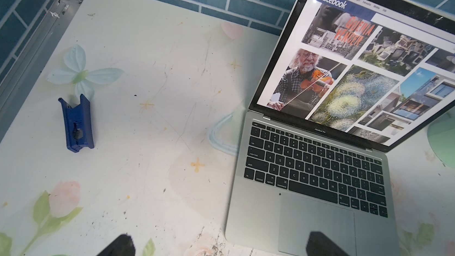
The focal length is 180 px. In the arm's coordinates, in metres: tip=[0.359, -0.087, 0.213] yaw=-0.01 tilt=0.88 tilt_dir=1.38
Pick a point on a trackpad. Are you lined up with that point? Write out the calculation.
Trackpad: pixel (316, 220)
Going straight down, the gripper lands at: (192, 220)
Error right in the picture ≈ 0.205 m
Error up in the picture ≈ -0.001 m
Picture right, in the arm's axes = (cos(yaw), sin(yaw)) = (cos(-0.01), sin(-0.01)) = (1.000, -0.010)
Picture up, in the arm's axes = (-sin(yaw), cos(yaw)) = (0.010, 1.000)
Move = error right * picture right + error up * picture up = 0.205 * (1.000, -0.010) + (-0.001) * (0.010, 1.000) = (0.205, -0.003) m
Goal = tip + move = (0.359, -0.087) + (0.205, -0.003) = (0.564, -0.090) m
Length of the move = sqrt(0.205^2 + (-0.003)^2) = 0.205 m
Lined up (within 0.02 m)? 0.205 >= 0.02, so no
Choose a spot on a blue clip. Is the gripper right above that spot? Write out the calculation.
Blue clip: pixel (77, 123)
Going straight down, the gripper lands at: (192, 220)
Error right in the picture ≈ -0.180 m
Error up in the picture ≈ 0.126 m
Picture right, in the arm's axes = (cos(yaw), sin(yaw)) = (cos(-0.01), sin(-0.01)) = (1.000, -0.010)
Picture up, in the arm's axes = (-sin(yaw), cos(yaw)) = (0.010, 1.000)
Move = error right * picture right + error up * picture up = -0.180 * (1.000, -0.010) + 0.126 * (0.010, 1.000) = (-0.179, 0.128) m
Goal = tip + move = (0.359, -0.087) + (-0.179, 0.128) = (0.180, 0.041) m
Length of the move = sqrt((-0.179)^2 + 0.128^2) = 0.220 m
Lined up (within 0.02 m)? 0.220 >= 0.02, so no
